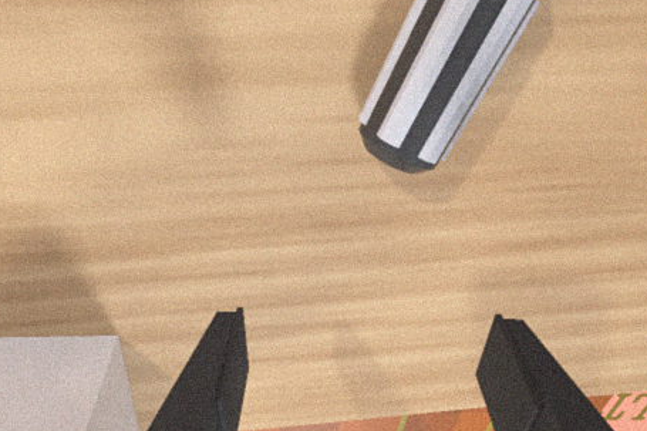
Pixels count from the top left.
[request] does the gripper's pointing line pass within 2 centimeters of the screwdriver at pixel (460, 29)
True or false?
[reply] False
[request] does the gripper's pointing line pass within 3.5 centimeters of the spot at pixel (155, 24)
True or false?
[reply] False
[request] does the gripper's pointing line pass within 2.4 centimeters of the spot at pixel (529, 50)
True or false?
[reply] False
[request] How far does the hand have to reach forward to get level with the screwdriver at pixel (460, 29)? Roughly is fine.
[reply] Around 3 centimeters forward.
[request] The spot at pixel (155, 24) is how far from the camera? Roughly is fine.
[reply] The camera is 10 centimeters from the spot at pixel (155, 24).
